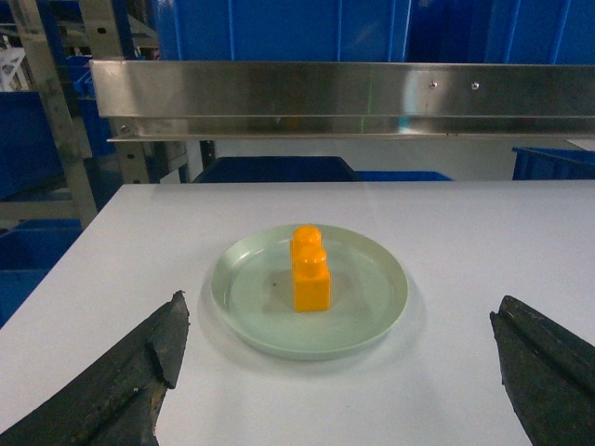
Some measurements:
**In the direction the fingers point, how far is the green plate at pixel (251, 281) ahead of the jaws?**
210 millimetres more.

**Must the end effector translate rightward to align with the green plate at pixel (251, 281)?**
no

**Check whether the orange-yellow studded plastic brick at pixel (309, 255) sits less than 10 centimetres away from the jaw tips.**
no

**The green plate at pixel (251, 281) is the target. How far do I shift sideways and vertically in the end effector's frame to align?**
Aligning the claw with the green plate at pixel (251, 281) in the tool frame takes 60 millimetres to the left and 150 millimetres down.

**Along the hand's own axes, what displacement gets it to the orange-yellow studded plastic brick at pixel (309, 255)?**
The gripper should go 6 millimetres to the left, 100 millimetres down and 180 millimetres forward.

